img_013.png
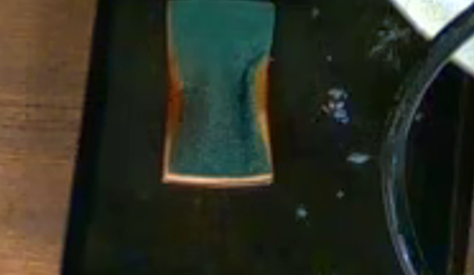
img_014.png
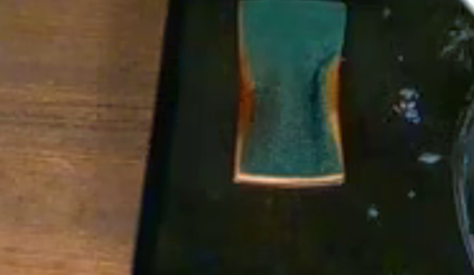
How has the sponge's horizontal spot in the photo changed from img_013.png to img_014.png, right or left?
right

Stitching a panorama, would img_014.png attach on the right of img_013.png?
no

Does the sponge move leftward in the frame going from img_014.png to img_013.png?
yes

